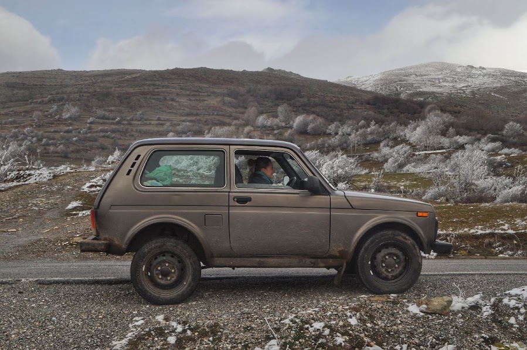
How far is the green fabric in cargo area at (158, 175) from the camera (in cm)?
579.7
